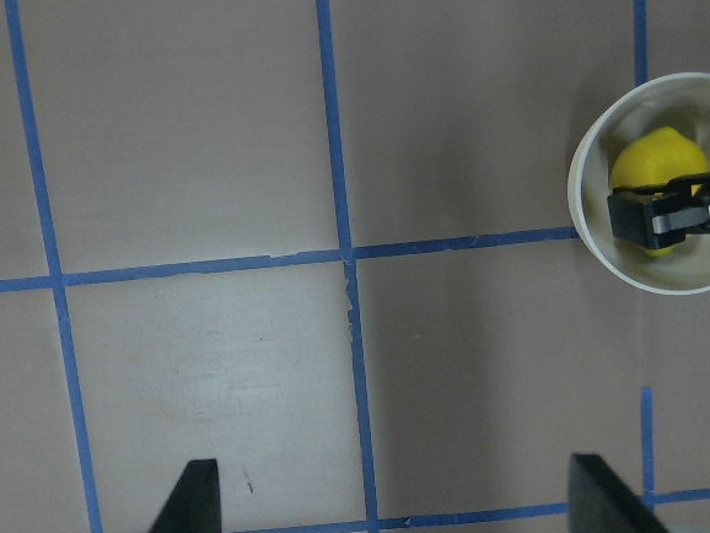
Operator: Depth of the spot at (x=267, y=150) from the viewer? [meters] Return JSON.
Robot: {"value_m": 0.451}
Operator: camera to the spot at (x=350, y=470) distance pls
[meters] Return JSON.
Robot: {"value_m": 0.490}
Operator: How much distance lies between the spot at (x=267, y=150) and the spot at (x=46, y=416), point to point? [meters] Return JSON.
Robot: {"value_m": 0.293}
